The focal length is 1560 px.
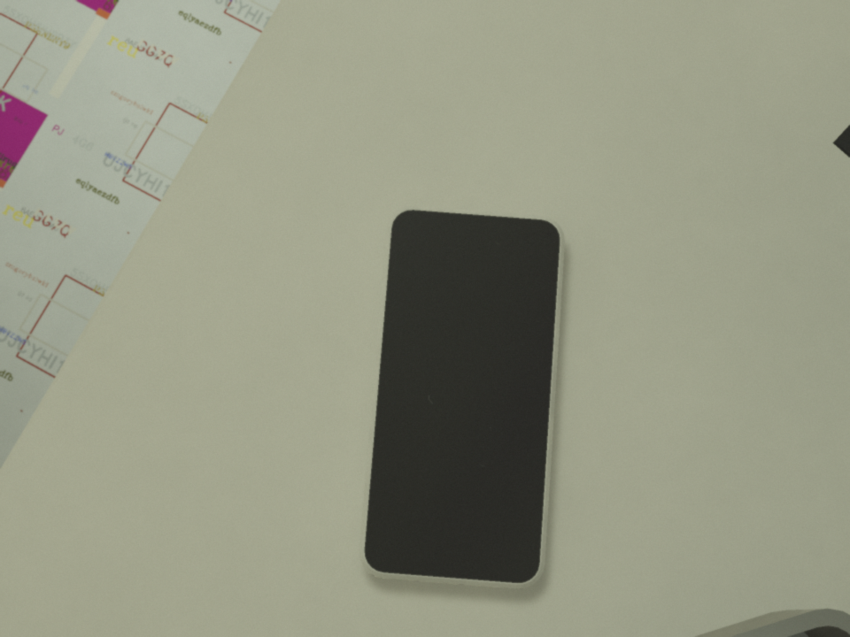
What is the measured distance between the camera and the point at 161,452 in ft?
1.98

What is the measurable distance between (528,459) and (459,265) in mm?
80

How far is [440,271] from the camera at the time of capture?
0.61m

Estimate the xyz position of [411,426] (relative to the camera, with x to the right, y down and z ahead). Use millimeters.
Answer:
(-5, 41, 597)

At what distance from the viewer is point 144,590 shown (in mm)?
593

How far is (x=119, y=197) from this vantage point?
4.300ft

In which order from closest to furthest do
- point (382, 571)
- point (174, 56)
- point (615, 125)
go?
point (382, 571) → point (615, 125) → point (174, 56)

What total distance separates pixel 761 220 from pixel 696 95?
58 mm

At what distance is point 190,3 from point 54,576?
0.84 m

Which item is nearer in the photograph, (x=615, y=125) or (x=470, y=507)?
(x=470, y=507)

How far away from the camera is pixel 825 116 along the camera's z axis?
0.63 m

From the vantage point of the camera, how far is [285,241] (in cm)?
61.9

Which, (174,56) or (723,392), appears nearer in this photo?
(723,392)

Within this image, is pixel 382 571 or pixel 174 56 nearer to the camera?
pixel 382 571

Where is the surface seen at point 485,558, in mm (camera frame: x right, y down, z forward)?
(23, 90, 587)

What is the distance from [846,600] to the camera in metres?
0.59

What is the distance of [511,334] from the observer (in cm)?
60.4

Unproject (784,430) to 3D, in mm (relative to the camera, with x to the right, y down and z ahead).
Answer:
(139, 43, 605)

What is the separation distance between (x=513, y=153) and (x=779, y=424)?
5.88 inches

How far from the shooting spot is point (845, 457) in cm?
60.3

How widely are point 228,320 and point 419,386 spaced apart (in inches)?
3.14

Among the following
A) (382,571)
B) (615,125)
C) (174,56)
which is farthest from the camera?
(174,56)

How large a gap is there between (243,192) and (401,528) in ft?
0.48
